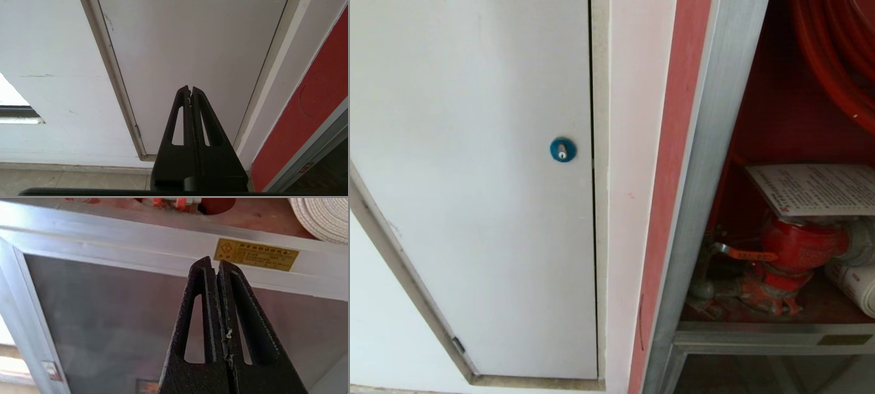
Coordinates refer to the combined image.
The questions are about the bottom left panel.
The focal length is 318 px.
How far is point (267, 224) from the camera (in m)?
0.405
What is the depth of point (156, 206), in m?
0.381
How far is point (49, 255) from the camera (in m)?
0.401
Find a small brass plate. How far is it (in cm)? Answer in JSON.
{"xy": [255, 253], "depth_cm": 37.0}
